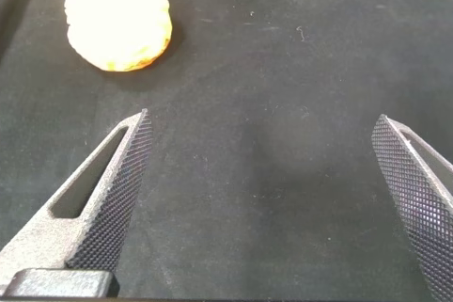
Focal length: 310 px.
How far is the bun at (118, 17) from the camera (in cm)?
21.5
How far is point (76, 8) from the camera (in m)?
0.207
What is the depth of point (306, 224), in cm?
18.5
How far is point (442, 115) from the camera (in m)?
0.207
